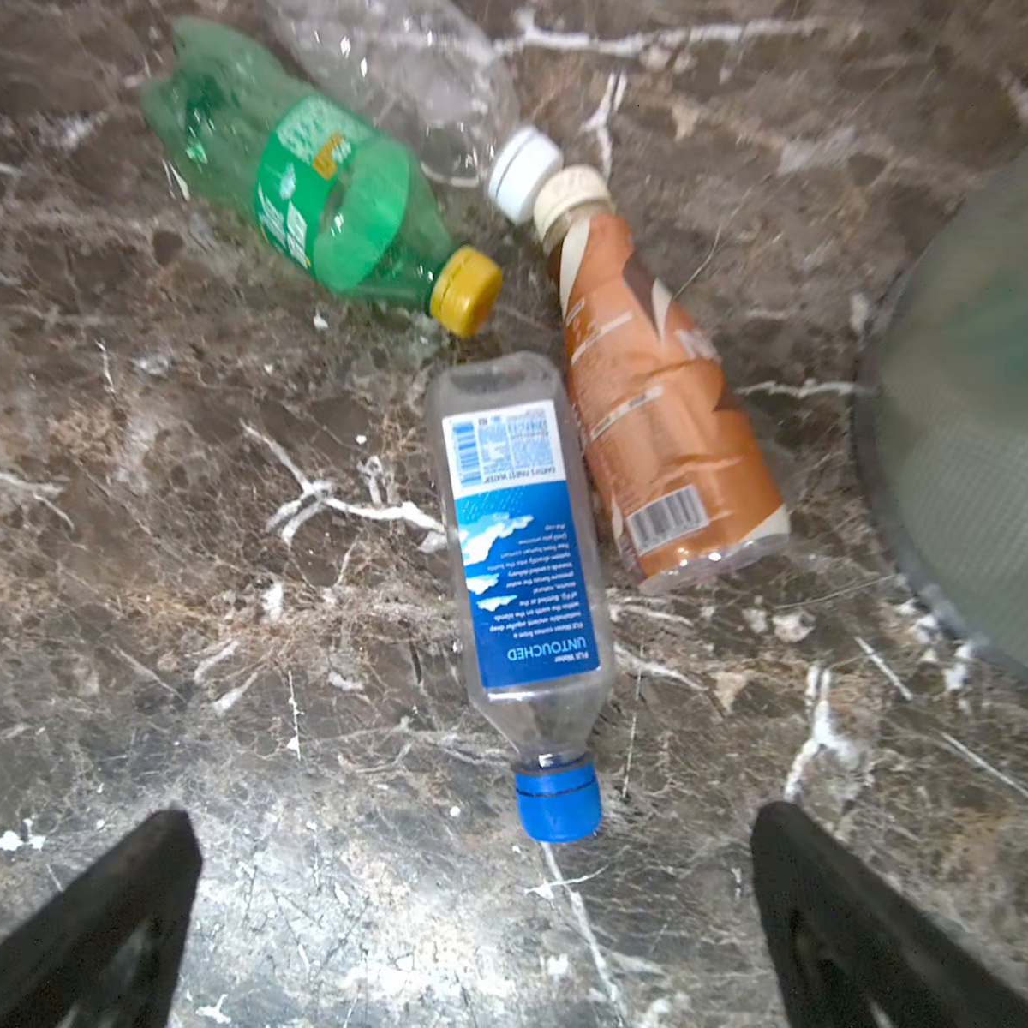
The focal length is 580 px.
Would the green bottle located at (271,152) have to shift right in the image to move horizontally toward the blue cap located at (557,794)?
yes
If the robot must leave behind whichever item appears nearer the bottom of the photo, which of the green bottle located at (271,152) or the blue cap located at (557,794) does it take?
the green bottle
Assuming grippers parked at each side edge of the image and the closer one picks things up, will the left gripper pick up the green bottle located at (271,152)?
yes
If the picture were flipped upside down, would the blue cap located at (557,794) be below the white-capped bottle located at (403,58)?
no
